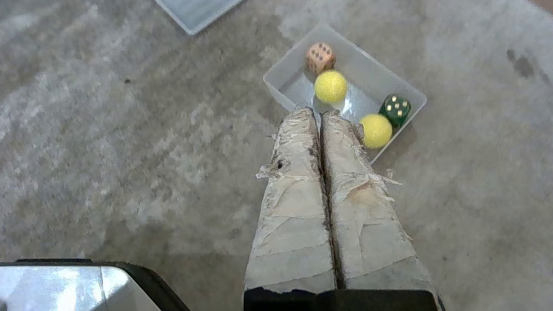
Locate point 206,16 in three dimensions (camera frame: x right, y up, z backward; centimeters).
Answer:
(-16.6, 33.1, -82.7)

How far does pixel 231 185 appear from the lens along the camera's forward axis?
69.6 cm

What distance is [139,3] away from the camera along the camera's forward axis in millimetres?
858

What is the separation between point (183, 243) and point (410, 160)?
0.464 m

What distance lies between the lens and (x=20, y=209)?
71.6 cm

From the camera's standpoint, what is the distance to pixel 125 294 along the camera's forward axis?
408mm

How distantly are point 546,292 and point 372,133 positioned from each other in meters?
0.412

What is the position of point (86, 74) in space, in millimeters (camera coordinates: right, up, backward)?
(-434, 186, -805)

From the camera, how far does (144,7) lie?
33.60 inches

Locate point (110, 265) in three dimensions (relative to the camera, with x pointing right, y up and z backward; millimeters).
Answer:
(-192, -127, -416)

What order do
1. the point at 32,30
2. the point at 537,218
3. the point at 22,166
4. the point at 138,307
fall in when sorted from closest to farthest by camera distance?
the point at 138,307 → the point at 537,218 → the point at 22,166 → the point at 32,30

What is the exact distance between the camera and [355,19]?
79.5cm

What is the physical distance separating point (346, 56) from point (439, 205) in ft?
1.144

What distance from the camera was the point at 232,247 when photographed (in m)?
0.660

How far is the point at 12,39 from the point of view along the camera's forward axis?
85.5 cm

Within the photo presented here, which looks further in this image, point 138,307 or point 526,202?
point 526,202

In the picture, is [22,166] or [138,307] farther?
[22,166]

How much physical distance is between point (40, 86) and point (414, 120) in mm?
831

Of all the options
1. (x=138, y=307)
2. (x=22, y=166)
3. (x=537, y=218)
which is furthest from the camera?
(x=22, y=166)

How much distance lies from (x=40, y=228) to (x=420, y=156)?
29.89 inches

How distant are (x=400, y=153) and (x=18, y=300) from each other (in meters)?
0.631

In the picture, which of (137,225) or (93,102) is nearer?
(137,225)

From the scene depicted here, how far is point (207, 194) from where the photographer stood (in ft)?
2.279
